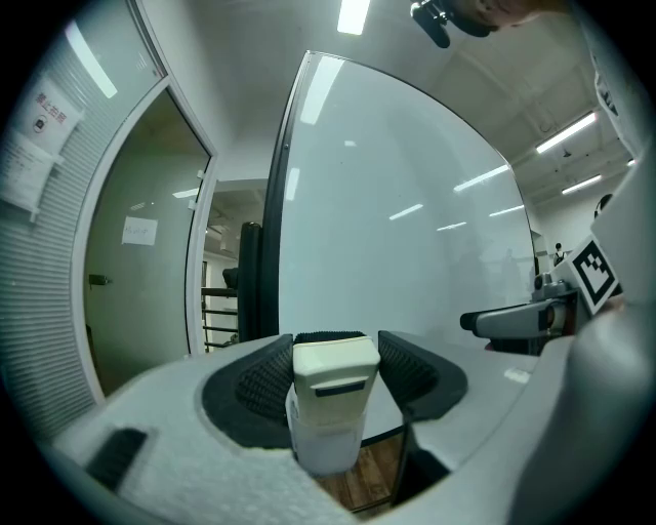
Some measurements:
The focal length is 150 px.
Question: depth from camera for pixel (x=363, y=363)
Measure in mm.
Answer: It's roughly 74 millimetres from the lens.

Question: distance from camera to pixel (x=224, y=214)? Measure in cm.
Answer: 309 centimetres.

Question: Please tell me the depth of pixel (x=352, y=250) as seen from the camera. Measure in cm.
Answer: I'd estimate 18 centimetres.

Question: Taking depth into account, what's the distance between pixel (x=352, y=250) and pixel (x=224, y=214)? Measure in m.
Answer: The distance is about 3.97 metres.

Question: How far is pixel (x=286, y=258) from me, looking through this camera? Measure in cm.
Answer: Around 16 centimetres.

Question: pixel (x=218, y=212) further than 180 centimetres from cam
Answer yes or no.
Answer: yes

